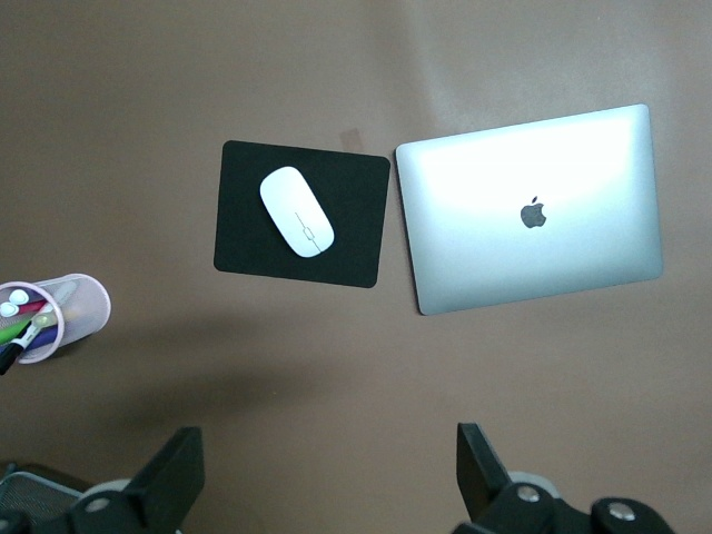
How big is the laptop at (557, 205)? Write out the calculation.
Real size ≈ 30.1 cm
Edge pixels: (407, 230), (656, 190)
Apparent size = √((656 - 407)² + (230 - 190)²) = 252 px
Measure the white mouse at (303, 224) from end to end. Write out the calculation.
Real size ≈ 11.2 cm
Edge pixels: (272, 172), (321, 253)
Apparent size = √((321 - 272)² + (253 - 172)²) = 95 px
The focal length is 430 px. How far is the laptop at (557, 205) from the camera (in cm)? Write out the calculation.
Depth = focal length × real size / apparent size = 430 × 30.1 / 252 = 51.4 cm
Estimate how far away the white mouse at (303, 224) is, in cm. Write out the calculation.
Depth = focal length × real size / apparent size = 430 × 11.2 / 95 = 50.7 cm
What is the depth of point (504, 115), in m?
0.511
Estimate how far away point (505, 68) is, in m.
0.505
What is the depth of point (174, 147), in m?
0.525
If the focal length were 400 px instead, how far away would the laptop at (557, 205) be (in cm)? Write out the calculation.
Depth = focal length × real size / apparent size = 400 × 30.1 / 252 = 47.8 cm
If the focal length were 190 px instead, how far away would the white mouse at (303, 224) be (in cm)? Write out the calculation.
Depth = focal length × real size / apparent size = 190 × 11.2 / 95 = 22.4 cm
